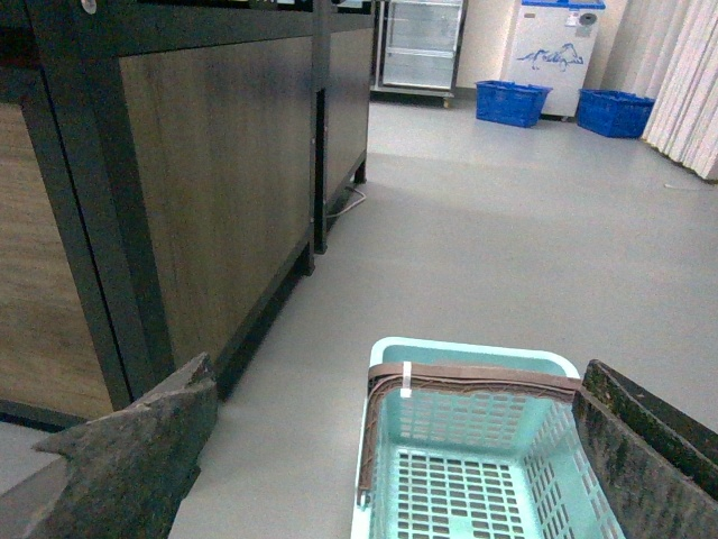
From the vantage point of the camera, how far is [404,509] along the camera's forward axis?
632 millimetres

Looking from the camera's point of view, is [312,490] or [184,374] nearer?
[184,374]

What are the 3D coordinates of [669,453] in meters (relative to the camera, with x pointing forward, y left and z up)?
(0.074, -0.052, -0.029)

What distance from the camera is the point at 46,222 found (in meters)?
0.470

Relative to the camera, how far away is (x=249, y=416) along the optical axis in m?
0.790

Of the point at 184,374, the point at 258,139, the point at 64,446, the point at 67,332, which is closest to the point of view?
the point at 64,446

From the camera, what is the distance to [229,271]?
705 millimetres

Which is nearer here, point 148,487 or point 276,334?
point 148,487

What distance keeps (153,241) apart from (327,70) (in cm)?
76.1

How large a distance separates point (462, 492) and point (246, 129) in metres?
0.642

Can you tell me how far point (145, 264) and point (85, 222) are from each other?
0.230 feet

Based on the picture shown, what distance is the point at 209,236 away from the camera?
2.041ft

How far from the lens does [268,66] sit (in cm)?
75.2

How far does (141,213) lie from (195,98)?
0.168 metres

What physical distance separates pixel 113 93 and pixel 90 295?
22.7 cm

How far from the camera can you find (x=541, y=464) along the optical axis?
2.097ft

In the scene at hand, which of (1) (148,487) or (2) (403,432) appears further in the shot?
(2) (403,432)

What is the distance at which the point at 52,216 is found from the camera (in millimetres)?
462

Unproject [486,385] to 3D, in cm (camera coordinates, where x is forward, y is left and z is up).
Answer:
(54.0, -15.5, -13.3)

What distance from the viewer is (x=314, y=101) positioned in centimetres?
102.7

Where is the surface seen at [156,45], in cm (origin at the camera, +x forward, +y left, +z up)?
(44.5, 20.3, 23.1)

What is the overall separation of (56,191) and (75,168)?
45 millimetres

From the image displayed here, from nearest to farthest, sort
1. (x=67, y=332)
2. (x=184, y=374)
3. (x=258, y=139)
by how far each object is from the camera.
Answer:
(x=184, y=374)
(x=67, y=332)
(x=258, y=139)
